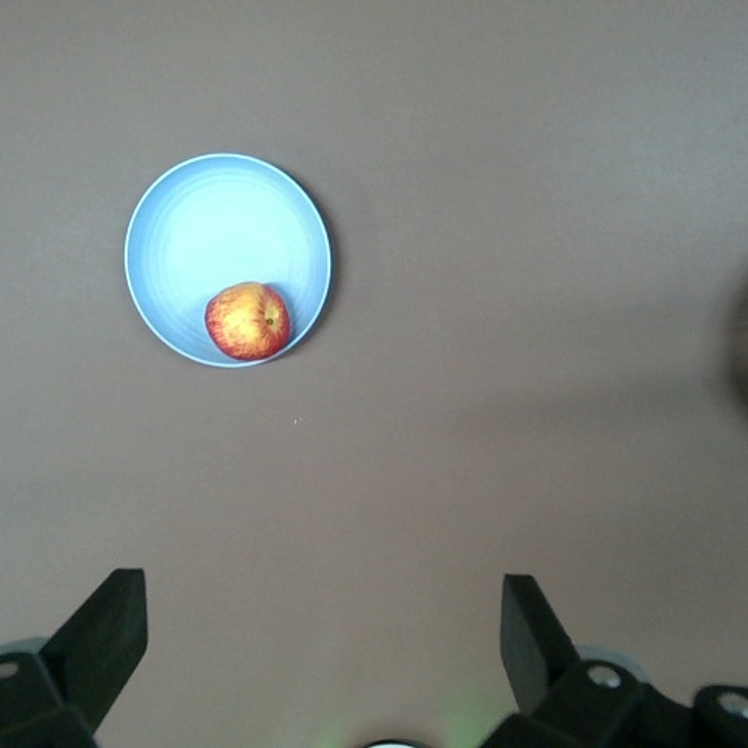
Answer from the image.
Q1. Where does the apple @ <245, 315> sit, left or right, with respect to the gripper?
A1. left

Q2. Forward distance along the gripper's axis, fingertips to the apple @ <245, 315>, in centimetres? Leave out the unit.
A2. 38.2

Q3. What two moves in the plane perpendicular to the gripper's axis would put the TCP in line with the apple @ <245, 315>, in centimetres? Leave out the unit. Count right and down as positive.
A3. [-9.5, -8.7]

